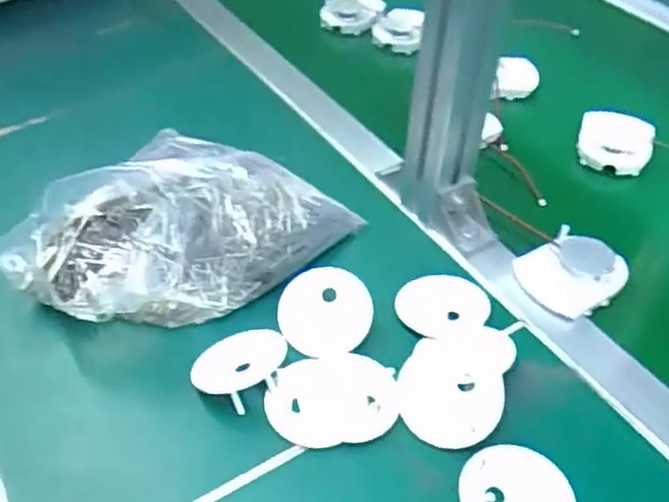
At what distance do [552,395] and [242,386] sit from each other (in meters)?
0.21

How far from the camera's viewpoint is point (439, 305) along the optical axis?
498mm

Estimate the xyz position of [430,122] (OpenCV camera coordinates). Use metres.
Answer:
(0.067, -0.091, 0.499)

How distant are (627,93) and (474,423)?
1.215 ft

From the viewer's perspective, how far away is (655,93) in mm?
628

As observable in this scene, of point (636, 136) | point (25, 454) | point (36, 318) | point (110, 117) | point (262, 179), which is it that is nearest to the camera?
point (25, 454)

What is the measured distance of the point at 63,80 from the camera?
2.698 feet

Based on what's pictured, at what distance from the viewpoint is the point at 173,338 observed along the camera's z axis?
490 mm

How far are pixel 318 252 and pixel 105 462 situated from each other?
0.21 meters

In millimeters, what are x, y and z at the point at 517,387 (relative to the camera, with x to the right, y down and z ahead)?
(125, 93, 485)

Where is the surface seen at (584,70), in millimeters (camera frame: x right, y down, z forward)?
(231, -167, 659)

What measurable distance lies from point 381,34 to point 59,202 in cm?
42.2

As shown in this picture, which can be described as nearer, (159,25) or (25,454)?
(25,454)

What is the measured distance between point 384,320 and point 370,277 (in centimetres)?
4.7

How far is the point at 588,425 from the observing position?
0.46 metres

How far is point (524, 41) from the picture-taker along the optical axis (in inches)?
26.25

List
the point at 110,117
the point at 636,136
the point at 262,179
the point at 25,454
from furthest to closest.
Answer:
the point at 110,117 → the point at 636,136 → the point at 262,179 → the point at 25,454

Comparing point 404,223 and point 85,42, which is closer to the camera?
point 404,223

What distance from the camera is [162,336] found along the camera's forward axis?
49.0cm

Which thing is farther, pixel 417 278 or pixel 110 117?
pixel 110 117

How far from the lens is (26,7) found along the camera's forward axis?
80.3 centimetres

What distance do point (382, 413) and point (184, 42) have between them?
0.51 m

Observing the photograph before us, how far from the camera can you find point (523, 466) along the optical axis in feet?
1.37
